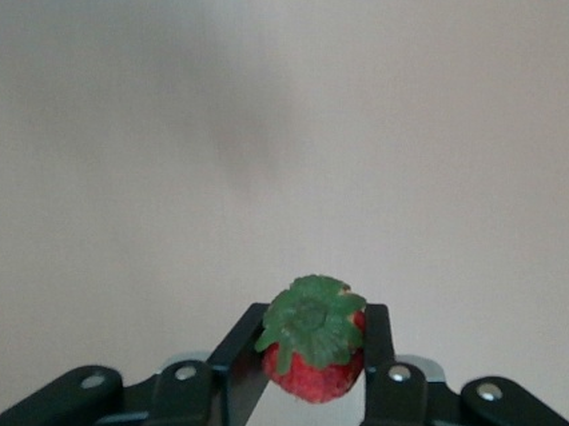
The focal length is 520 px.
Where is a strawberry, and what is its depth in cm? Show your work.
Position in the image: (311, 338)
Edge pixels: (288, 392), (342, 283)
Size in pixels = √((342 - 288)² + (392 - 283)²) = 122 px
Real size ≈ 3.3 cm
Depth = focal length · real size / size in pixels = 520 · 3.3 / 122 = 14.1 cm
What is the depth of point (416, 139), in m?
0.297
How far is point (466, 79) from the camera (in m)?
0.300
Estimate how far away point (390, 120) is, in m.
0.293
